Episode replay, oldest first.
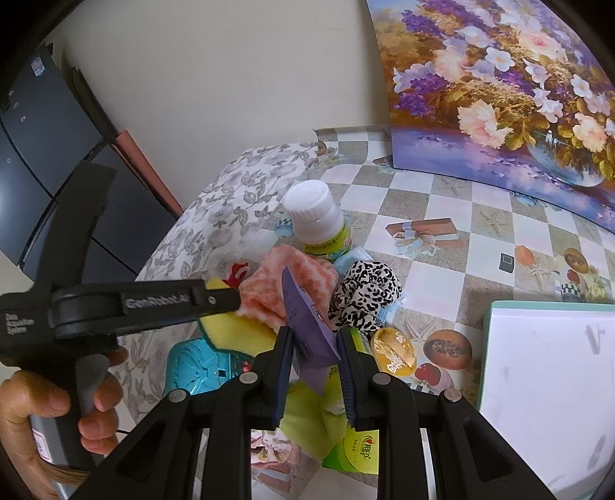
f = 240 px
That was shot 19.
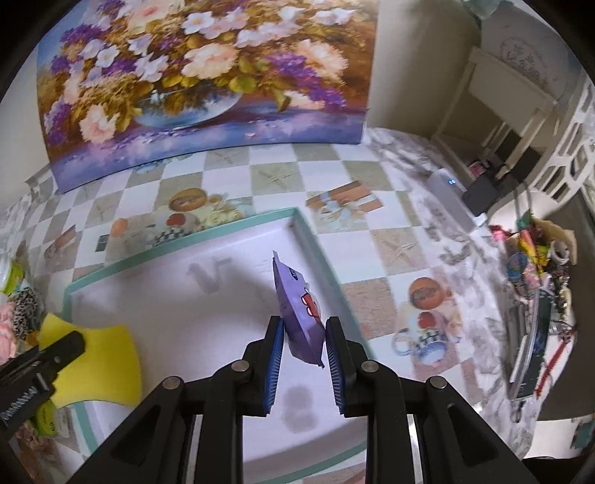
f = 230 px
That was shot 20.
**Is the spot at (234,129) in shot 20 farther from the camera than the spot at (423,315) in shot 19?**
yes

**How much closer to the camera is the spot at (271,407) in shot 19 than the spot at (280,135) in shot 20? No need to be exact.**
247 millimetres

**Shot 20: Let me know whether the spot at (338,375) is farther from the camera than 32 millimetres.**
yes

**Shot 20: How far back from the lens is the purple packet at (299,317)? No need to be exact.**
113 millimetres

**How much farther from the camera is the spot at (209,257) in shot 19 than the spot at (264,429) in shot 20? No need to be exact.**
244 millimetres

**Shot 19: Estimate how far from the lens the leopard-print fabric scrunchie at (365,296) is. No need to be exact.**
218 millimetres

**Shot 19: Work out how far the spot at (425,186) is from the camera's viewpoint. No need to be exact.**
320 millimetres

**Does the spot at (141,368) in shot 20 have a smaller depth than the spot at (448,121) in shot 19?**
yes

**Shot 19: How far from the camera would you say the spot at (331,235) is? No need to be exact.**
248 millimetres

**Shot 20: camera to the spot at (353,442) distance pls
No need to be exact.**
156 millimetres

